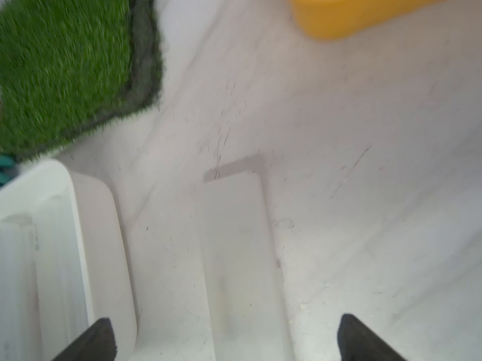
(1) is the gripper right of the white storage box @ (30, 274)
(Y/N)
Solution: Y
(2) How far in front of the end effector tip, along its axis, is the white storage box?
Solution: 19.3 centimetres
